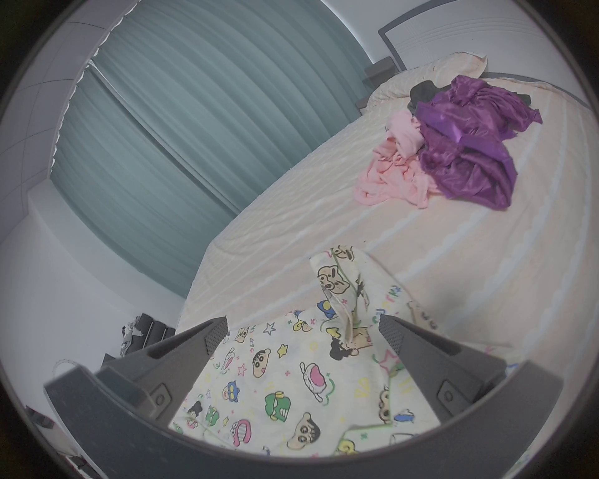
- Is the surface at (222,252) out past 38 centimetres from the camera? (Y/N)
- Y
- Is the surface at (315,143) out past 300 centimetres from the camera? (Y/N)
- N
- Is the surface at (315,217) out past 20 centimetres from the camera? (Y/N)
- Y
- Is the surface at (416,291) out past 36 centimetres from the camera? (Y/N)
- N
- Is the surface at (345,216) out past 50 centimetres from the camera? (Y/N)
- N
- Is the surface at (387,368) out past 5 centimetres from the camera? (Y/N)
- Y
